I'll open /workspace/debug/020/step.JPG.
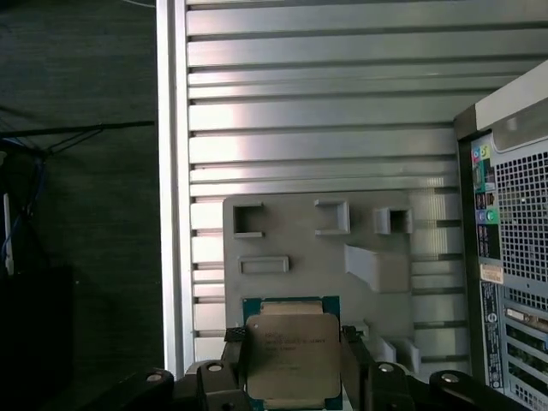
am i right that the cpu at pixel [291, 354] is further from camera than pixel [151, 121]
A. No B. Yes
A
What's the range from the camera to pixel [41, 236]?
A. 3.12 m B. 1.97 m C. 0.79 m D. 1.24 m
D
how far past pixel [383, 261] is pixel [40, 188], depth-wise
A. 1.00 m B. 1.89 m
A
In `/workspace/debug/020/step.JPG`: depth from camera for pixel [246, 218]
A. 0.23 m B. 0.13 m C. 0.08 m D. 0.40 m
D
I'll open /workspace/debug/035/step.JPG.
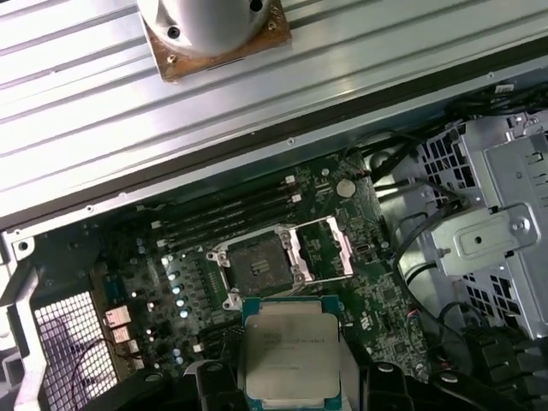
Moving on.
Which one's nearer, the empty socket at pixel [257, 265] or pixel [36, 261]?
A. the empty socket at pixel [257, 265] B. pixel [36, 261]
B
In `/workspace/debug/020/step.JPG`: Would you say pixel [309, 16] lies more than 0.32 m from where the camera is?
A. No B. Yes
B
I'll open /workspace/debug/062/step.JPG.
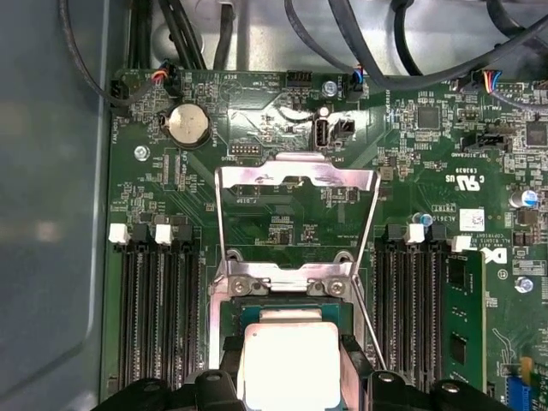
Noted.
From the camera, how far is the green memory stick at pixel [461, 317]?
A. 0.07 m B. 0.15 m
B
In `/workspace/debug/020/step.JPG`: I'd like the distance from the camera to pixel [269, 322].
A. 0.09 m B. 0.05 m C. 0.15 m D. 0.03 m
C
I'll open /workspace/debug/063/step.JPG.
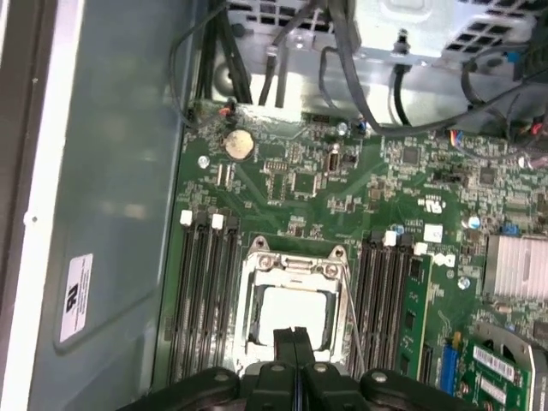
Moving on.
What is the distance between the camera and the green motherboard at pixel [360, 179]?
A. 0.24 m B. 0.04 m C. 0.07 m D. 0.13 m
A
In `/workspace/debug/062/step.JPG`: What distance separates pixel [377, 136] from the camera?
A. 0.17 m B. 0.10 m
A
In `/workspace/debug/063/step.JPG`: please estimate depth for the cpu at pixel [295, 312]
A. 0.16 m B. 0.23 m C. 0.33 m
B
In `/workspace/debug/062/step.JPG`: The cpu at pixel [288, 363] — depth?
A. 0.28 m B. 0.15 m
B
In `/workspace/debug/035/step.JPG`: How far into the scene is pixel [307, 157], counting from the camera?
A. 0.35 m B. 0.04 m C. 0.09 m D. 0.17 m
A
